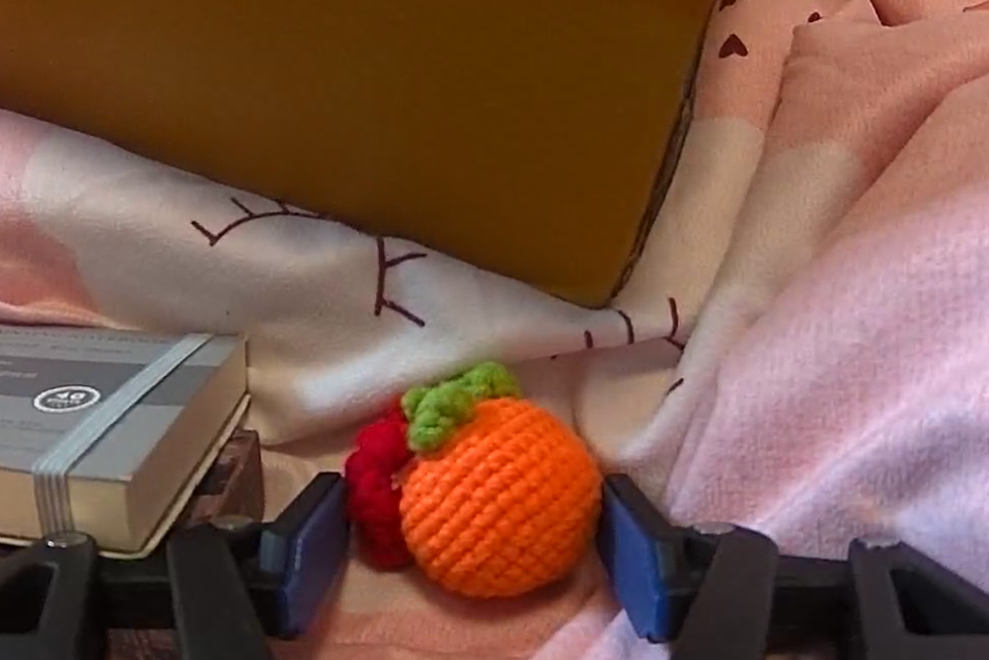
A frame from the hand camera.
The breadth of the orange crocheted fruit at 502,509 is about 37 mm.
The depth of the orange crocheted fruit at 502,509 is 126 mm.
